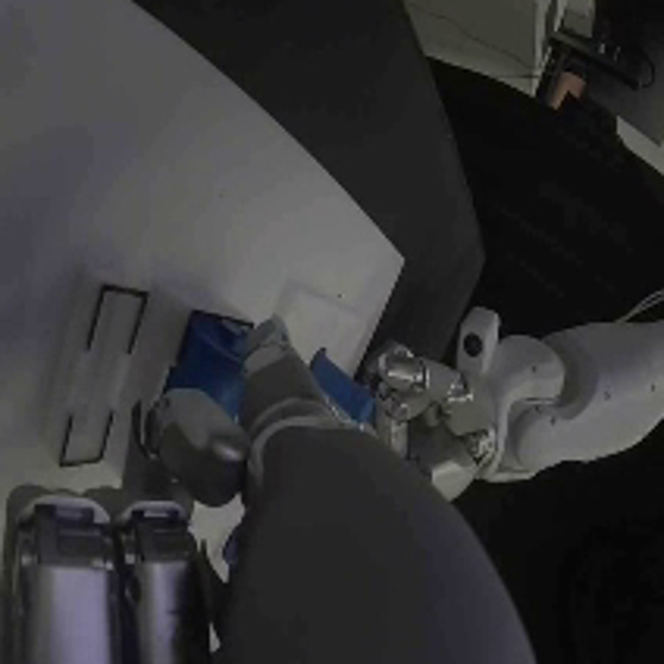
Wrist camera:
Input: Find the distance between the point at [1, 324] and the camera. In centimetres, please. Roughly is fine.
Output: Looks like 9 centimetres.
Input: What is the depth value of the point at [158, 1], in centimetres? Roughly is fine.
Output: Its depth is about 11 centimetres.
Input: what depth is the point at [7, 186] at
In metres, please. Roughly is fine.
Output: It's roughly 0.09 metres from the lens.
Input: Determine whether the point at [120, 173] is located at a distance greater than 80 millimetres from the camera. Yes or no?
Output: Yes.
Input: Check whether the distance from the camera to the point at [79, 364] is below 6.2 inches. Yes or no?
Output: Yes.
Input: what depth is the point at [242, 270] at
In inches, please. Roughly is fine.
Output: Somewhere near 7 inches.
